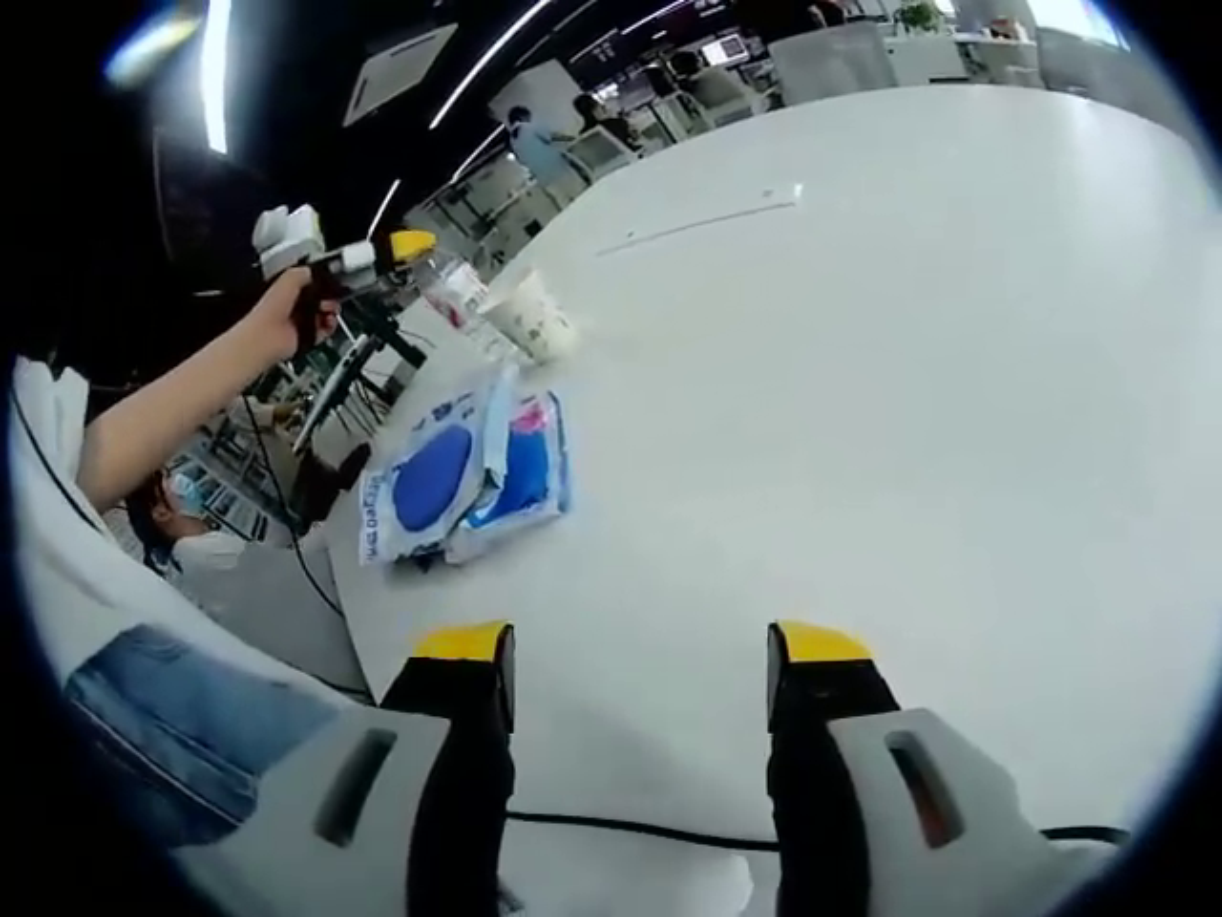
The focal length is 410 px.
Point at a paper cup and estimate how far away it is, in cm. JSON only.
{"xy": [527, 316], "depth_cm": 34.2}
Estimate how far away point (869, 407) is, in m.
0.166
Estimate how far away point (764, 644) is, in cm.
13.5
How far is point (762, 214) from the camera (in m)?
0.334
